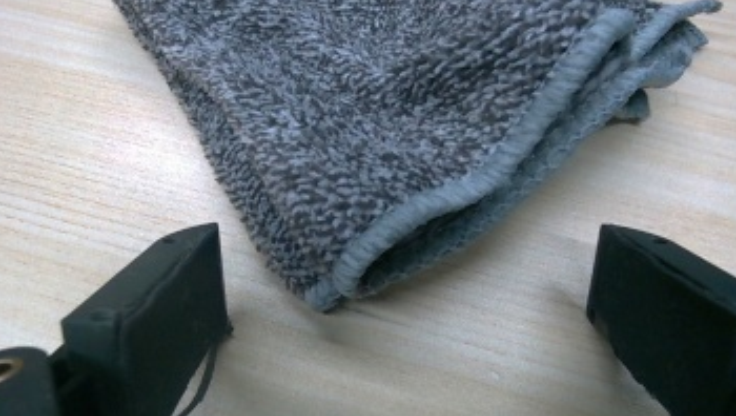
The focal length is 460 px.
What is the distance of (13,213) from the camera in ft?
0.376

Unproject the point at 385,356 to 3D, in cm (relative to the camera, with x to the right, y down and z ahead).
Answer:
(0.4, 3.2, 9.7)

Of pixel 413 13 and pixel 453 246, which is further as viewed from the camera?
pixel 413 13

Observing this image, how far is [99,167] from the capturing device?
0.122 meters

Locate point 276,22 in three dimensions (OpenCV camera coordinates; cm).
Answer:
(-2.4, -4.9, 12.0)

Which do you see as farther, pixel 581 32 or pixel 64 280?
pixel 64 280

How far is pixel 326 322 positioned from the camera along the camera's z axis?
0.101 meters

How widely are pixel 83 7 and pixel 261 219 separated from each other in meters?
0.122

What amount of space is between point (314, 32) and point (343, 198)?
58 mm

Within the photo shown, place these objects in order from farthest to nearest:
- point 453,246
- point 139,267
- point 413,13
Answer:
point 413,13
point 453,246
point 139,267

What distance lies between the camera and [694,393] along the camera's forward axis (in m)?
0.064

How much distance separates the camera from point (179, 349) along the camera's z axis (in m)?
0.069

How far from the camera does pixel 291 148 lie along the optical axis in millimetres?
90

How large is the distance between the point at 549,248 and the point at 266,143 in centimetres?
7.0

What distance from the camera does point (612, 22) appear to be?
0.076 m

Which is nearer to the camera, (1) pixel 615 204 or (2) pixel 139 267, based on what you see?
(2) pixel 139 267

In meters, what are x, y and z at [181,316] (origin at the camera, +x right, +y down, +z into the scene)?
(-0.028, 0.016, 0.068)

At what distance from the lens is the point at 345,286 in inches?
2.98

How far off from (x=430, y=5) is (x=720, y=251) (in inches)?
3.55

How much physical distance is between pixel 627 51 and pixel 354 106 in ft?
0.177

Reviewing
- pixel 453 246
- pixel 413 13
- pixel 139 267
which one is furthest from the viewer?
pixel 413 13

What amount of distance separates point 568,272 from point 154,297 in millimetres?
88

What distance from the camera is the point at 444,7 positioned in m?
0.095
